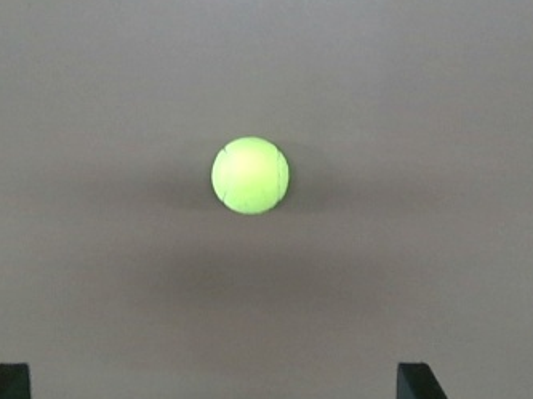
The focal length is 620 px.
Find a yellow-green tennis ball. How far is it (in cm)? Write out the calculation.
Position in the image: (252, 167)
Edge pixels: (212, 175), (288, 175)
Size in pixels = 288 − 212 = 76 px
True size ≈ 6.5 cm
Distance = focal length × true size ÷ size in pixels = 620 × 6.5 ÷ 76 = 53.0 cm
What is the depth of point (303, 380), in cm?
59.8
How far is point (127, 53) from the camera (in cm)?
55.6
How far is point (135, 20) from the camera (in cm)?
55.1
